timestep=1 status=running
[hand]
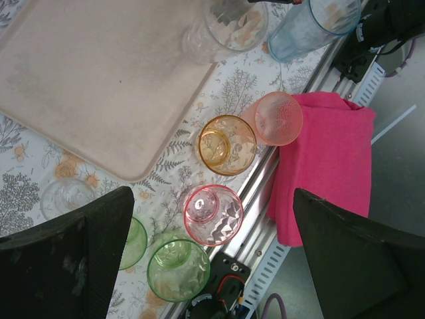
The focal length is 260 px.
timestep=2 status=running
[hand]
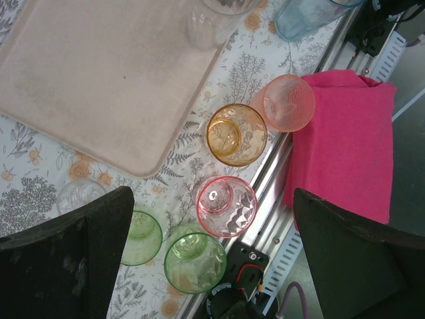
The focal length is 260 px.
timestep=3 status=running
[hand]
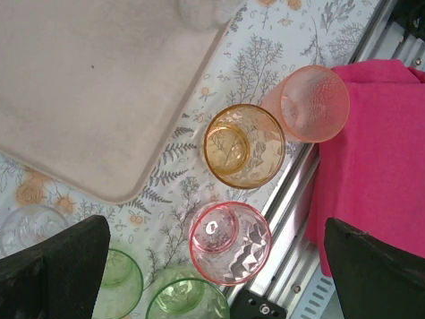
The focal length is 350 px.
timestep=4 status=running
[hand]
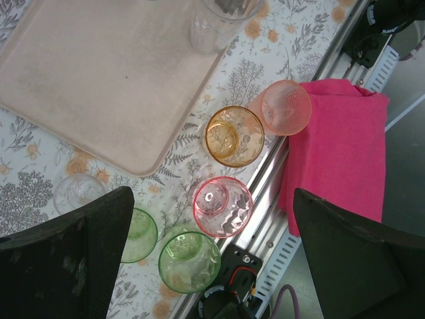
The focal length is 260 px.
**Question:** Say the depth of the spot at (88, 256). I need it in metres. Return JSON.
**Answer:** {"estimate_m": 0.096}

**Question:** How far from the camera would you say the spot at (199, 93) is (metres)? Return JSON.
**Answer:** {"estimate_m": 0.427}

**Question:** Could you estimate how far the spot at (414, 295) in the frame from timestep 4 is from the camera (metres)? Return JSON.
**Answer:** {"estimate_m": 0.061}

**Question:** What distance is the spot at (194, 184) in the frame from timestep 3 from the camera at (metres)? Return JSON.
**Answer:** {"estimate_m": 0.425}

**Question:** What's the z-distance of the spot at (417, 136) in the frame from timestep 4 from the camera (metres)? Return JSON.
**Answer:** {"estimate_m": 0.524}

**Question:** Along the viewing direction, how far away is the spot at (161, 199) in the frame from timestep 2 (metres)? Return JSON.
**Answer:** {"estimate_m": 0.419}

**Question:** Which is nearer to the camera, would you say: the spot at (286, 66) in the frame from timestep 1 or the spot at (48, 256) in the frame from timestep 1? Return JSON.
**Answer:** {"estimate": "spot at (48, 256) in the frame from timestep 1"}

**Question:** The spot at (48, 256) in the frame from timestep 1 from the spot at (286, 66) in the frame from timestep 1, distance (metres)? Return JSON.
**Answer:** {"estimate_m": 0.488}

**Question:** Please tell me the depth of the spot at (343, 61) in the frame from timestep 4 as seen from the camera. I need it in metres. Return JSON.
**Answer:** {"estimate_m": 0.488}

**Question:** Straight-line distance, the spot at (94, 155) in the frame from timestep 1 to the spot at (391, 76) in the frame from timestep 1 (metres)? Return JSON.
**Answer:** {"estimate_m": 0.598}

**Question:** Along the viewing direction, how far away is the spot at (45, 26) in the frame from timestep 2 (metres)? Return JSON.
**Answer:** {"estimate_m": 0.371}

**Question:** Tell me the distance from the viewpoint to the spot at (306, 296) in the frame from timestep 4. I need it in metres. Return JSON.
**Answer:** {"estimate_m": 0.480}

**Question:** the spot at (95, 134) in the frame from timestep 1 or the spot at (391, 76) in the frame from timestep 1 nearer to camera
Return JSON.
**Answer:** {"estimate": "spot at (95, 134) in the frame from timestep 1"}

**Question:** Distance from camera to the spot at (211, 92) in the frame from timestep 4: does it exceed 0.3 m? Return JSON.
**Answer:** {"estimate": true}

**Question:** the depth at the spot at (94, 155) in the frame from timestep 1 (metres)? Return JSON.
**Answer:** {"estimate_m": 0.392}

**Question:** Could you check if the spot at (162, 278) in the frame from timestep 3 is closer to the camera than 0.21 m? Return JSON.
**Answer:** {"estimate": false}

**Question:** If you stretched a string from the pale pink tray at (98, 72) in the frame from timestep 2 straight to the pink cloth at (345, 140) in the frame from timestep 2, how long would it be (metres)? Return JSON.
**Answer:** {"estimate_m": 0.399}

